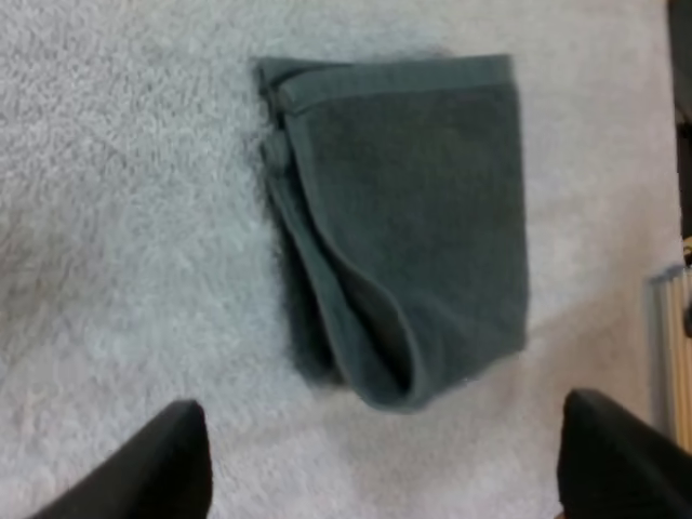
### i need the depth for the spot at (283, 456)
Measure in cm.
26.6 centimetres

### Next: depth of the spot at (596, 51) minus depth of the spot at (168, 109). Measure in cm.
22.7 centimetres

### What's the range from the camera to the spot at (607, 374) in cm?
46.7 centimetres

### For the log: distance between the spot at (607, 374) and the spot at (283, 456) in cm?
28.7 centimetres

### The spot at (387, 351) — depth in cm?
27.2 centimetres

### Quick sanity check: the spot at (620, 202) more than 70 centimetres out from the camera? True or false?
false

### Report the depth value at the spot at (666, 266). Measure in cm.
53.6 centimetres

